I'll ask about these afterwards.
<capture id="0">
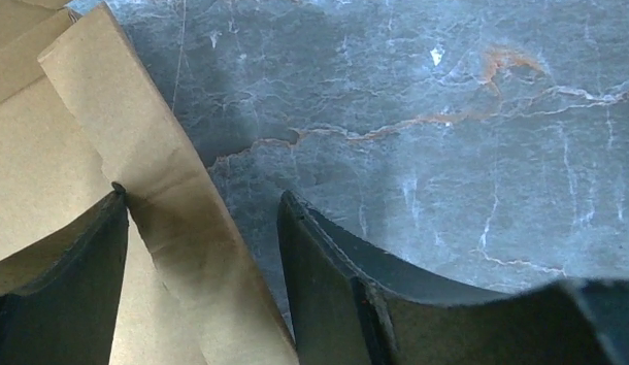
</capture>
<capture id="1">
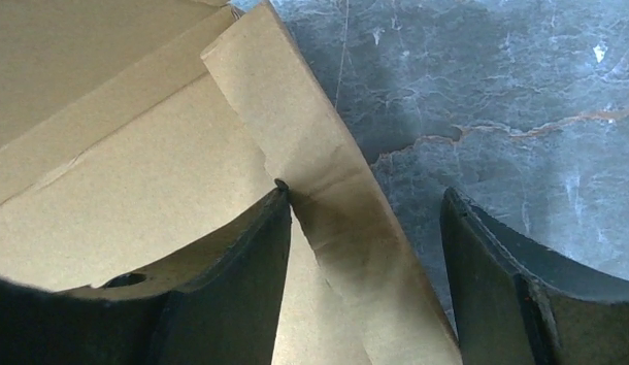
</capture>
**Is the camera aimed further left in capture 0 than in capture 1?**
No

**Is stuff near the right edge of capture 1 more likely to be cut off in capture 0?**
No

